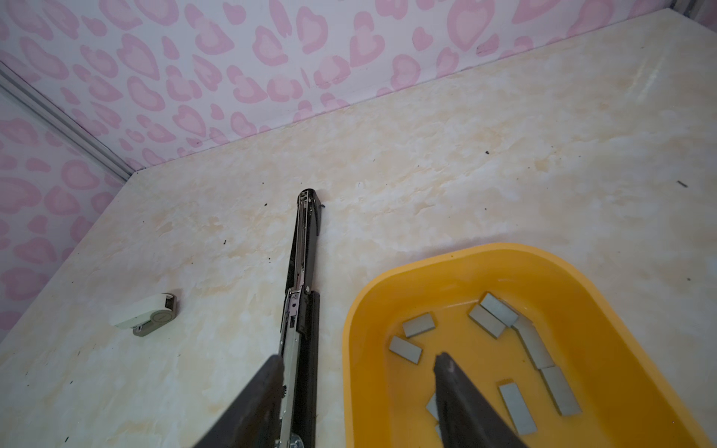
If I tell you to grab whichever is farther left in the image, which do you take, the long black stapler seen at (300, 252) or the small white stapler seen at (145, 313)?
the small white stapler
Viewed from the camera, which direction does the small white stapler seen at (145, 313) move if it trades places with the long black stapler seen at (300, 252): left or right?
right
